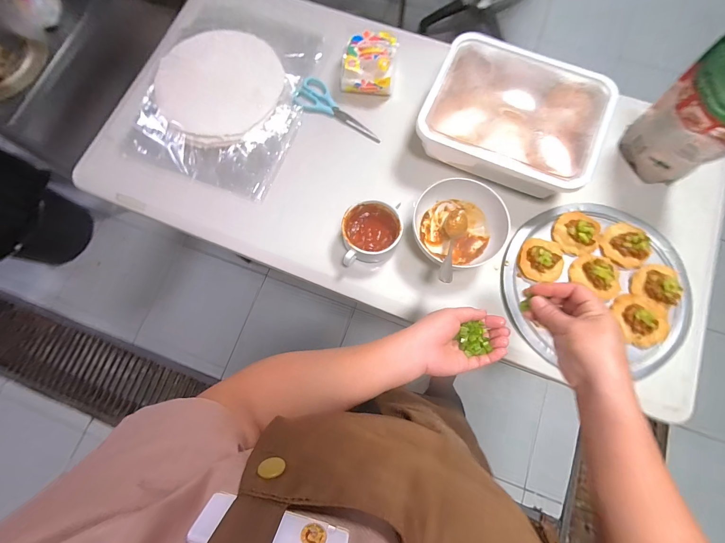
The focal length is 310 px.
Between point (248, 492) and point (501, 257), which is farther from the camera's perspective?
point (501, 257)

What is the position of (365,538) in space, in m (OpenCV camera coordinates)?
(0.002, 0.141, 0.165)

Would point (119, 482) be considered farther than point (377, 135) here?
No

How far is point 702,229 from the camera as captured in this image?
23.18 inches

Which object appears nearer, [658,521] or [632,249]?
[658,521]

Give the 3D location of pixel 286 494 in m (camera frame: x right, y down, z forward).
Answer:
(-0.040, 0.119, 0.166)

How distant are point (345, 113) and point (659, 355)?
2.423 feet

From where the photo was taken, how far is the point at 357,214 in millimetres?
570

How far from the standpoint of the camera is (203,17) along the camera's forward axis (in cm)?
73.6

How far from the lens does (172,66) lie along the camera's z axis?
0.664m

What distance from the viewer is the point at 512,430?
4.140 feet

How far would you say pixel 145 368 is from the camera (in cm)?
142.7

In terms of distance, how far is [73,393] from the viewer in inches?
62.99

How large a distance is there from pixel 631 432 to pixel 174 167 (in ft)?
2.629

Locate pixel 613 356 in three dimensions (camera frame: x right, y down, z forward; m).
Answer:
(0.242, 0.082, 0.301)

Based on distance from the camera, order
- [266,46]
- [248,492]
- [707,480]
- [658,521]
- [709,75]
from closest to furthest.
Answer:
[248,492]
[658,521]
[709,75]
[266,46]
[707,480]

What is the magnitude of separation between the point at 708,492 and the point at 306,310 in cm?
188.6

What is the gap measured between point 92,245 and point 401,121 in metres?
1.676

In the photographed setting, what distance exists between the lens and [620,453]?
0.274 meters

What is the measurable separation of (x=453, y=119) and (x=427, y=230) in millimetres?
202

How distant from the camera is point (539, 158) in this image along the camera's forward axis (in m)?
0.542

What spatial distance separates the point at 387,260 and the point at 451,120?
27.7 centimetres

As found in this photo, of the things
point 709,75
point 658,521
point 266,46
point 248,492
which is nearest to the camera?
point 248,492
